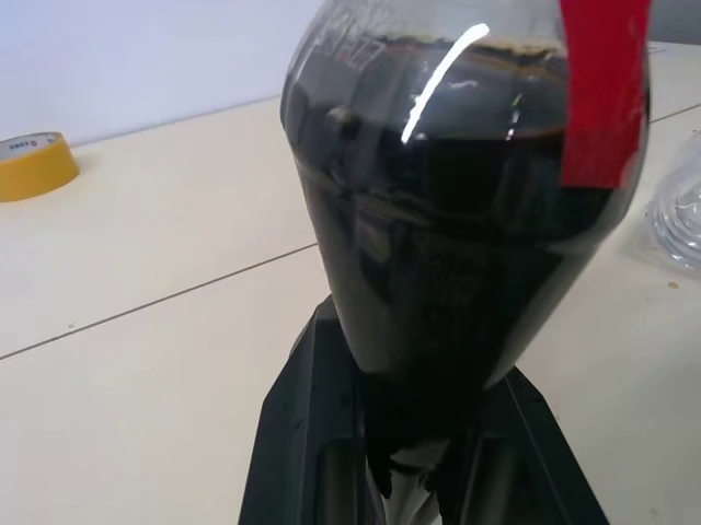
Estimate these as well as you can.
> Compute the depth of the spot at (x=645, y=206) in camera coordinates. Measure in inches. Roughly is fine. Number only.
11
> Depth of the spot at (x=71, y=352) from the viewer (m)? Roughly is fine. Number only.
0.23
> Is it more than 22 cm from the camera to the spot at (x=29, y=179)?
yes
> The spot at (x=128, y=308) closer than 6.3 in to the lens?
no
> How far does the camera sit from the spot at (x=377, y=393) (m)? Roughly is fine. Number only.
0.06
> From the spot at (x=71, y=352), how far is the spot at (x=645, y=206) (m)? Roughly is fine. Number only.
0.35
